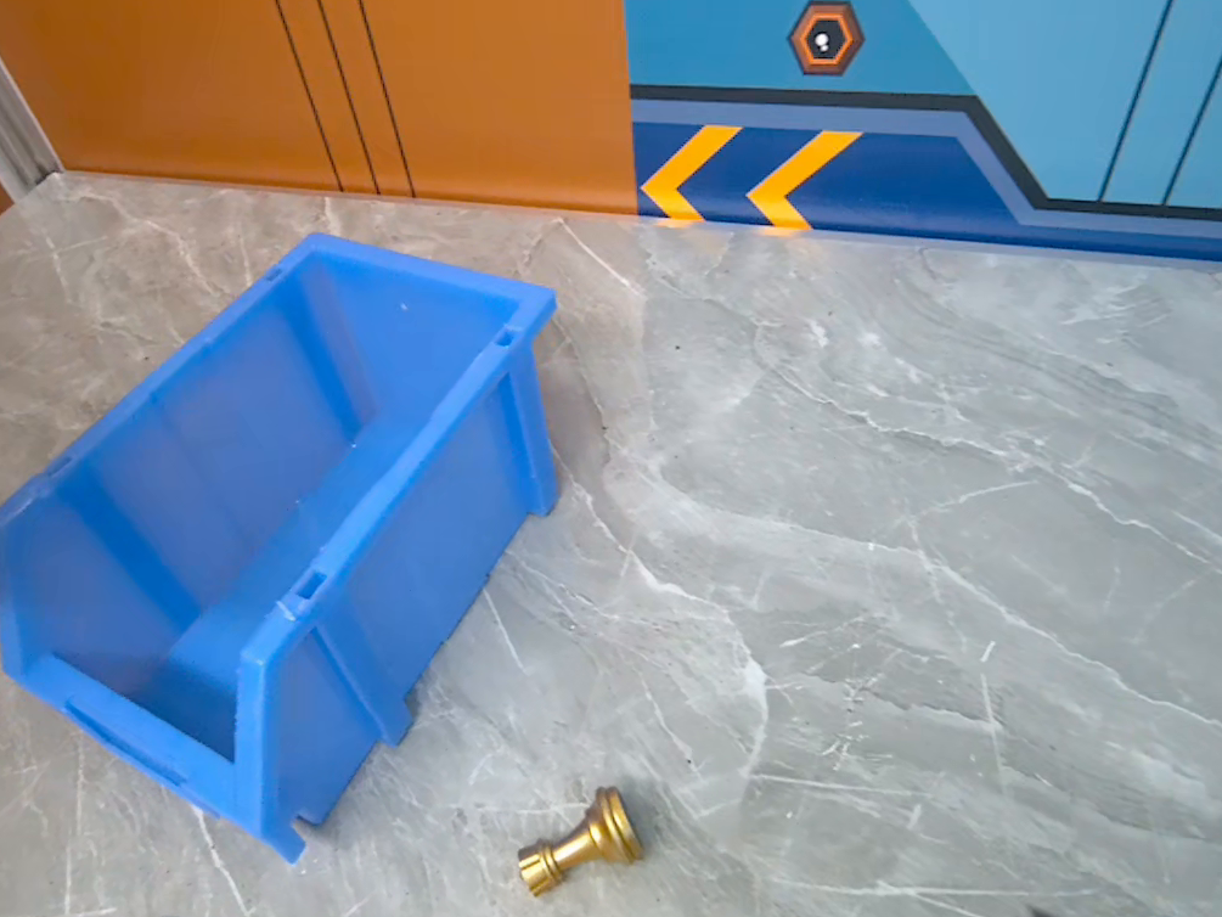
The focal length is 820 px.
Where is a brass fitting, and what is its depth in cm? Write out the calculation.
Pixel: (608, 838)
Edges: (519, 865), (629, 820)
Size in pixels = sqrt((629 - 519)^2 + (865 - 820)^2) = 119 px
Real size ≈ 4.6 cm
Distance = focal length * real size / size in pixels = 820 * 4.6 / 119 = 31.7 cm
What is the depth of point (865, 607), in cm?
38.7
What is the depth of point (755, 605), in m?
0.395
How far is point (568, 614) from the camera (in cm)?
40.3
